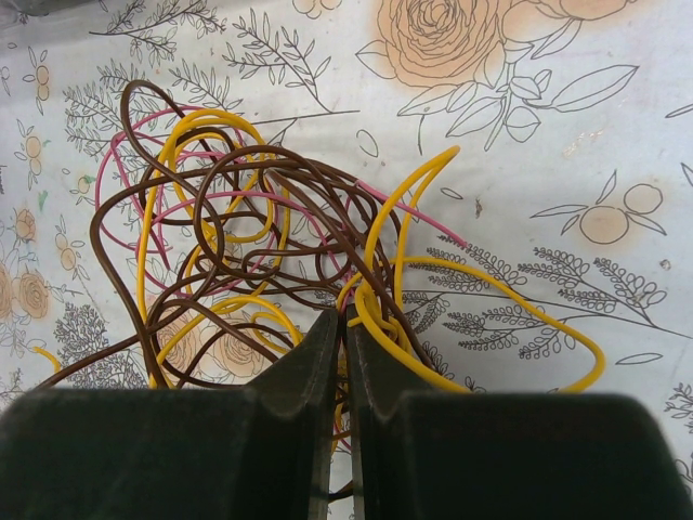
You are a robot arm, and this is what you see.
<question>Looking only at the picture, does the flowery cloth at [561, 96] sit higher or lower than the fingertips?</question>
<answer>higher</answer>
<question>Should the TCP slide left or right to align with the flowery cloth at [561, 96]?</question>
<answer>right</answer>
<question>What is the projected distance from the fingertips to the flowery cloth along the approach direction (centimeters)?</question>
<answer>2.8</answer>
